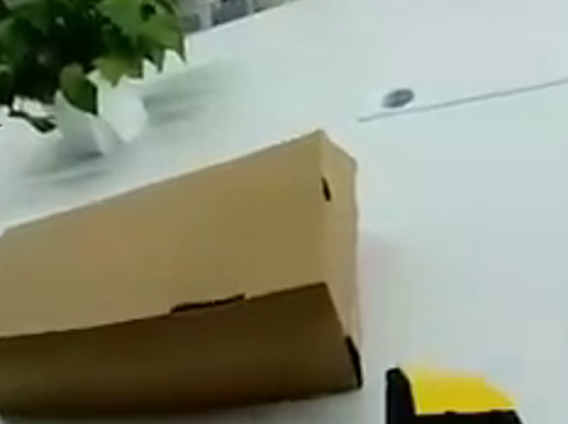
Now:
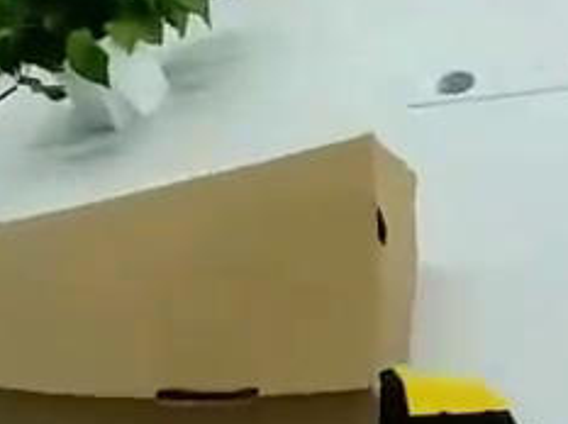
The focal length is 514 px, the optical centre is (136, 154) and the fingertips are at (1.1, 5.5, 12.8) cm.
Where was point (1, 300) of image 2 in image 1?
[29, 277]
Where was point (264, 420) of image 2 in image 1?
[252, 331]
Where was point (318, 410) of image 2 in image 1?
[292, 310]
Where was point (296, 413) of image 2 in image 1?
[278, 321]
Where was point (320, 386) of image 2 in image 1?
[291, 288]
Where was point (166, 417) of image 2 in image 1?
[172, 341]
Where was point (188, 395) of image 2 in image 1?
[195, 306]
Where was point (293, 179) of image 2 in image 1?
[260, 166]
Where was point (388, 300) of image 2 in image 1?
[332, 240]
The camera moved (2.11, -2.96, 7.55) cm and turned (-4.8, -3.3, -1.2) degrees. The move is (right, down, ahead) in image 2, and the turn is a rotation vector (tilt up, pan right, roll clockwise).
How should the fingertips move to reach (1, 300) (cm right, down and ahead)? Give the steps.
Match in image 1: (29, 277)
Lens distortion: small
With the camera's turn undone = (29, 277) rotated by (4.8, 3.3, 1.2) degrees = (59, 229)
Parallax in y = 229 - 300 = -71 px
Pixels from centre = 229 - 154 = 75 px
Depth = (focal length * move down - pixels from centre * move ahead) / parallax = (514 * (-2.96) - 75 * 7.55) / (-71) = (-1521.44 - 566.25) / (-71) = -2087.69 / (-71) = 29.4 cm
Right of the camera ≈ -8.1 cm
Down from the camera ≈ 8.9 cm
From the fingertips = (right, down, depth) - fingertips = (-8.1, 8.9, 29.4) - (1.1, 5.5, 12.8) = (-9.2, 3.4, 16.6) cm
Between the fingers? no
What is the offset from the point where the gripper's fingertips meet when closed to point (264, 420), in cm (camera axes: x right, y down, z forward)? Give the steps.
Match in image 1: (252, 331)
Lens distortion: too large to triangulate
Depth ≈ 16.0 cm
Right of the camera ≈ 4.5 cm
Down from the camera ≈ 9.4 cm
From the fingertips = (right, down, depth) - fingertips = (4.5, 9.4, 16.0) - (1.1, 5.5, 12.8) = (3.4, 3.9, 3.2) cm
Between the fingers? no
